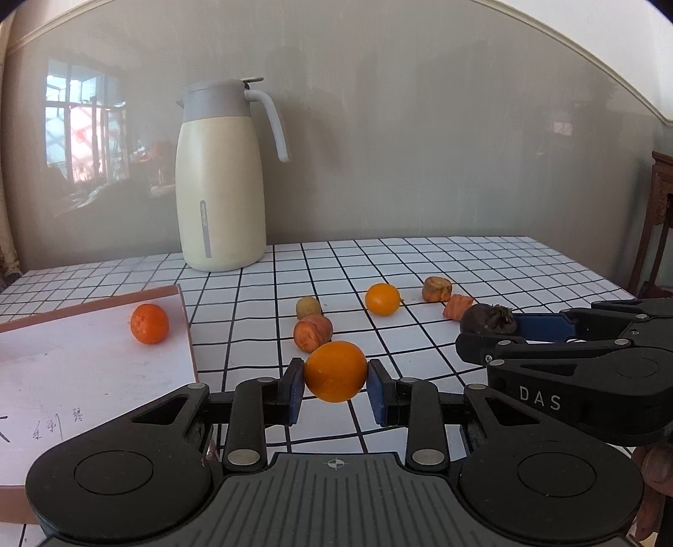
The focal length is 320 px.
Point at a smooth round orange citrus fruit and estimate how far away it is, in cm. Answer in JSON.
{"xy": [382, 298], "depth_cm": 31.5}
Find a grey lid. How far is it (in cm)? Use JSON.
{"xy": [206, 99], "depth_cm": 33.0}
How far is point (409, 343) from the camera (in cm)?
28.3
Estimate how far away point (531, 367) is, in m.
0.10
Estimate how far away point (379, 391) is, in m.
0.11
